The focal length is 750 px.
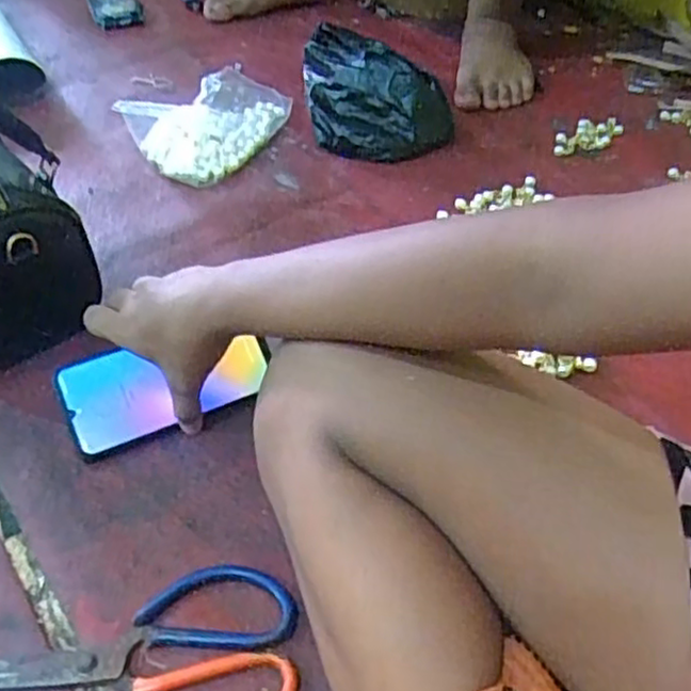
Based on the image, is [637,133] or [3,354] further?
[637,133]

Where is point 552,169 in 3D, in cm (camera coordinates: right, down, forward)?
(25.5, -21.7, 91.4)

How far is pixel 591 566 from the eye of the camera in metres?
0.387

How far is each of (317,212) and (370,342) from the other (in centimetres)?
41.0

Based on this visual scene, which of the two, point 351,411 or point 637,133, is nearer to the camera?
point 351,411

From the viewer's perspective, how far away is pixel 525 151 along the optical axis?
91.7 centimetres

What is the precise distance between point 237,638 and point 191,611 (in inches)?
1.59

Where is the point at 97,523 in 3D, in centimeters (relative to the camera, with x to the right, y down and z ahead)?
(-17.9, 12.8, 55.5)

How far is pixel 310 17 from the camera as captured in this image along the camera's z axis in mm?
1158

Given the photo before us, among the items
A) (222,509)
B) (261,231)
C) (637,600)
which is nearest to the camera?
(637,600)

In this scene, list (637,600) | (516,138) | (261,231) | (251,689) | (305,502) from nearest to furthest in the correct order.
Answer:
(637,600) < (305,502) < (251,689) < (261,231) < (516,138)

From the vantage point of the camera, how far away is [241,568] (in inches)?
20.78

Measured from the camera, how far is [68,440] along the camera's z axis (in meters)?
0.604

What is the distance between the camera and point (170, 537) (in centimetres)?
55.0

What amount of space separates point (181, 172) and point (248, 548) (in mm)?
474

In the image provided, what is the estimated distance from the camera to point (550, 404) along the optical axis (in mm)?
441

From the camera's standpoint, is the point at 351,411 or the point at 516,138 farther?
the point at 516,138

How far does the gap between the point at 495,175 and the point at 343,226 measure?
225mm

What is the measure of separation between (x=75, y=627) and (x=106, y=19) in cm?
91.7

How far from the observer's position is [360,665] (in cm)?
39.3

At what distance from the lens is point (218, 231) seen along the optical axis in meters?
0.780

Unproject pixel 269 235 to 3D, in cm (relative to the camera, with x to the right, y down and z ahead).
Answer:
(-8.0, -11.6, 79.3)

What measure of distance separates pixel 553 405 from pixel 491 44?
29.94 inches
